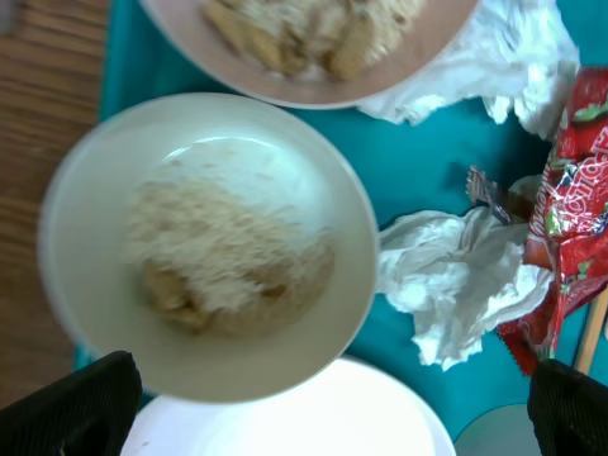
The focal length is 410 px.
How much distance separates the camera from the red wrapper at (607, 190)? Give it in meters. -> It's roughly 0.143 meters from the lens.
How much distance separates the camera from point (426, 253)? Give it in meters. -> It's roughly 0.183 meters from the lens.
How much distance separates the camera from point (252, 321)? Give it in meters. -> It's roughly 0.192 meters from the lens.
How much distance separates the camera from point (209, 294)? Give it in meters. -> It's roughly 0.187 meters from the lens.
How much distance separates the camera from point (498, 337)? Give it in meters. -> It's roughly 0.215 meters from the lens.
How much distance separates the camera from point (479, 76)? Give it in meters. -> It's roughly 0.144 meters from the lens.
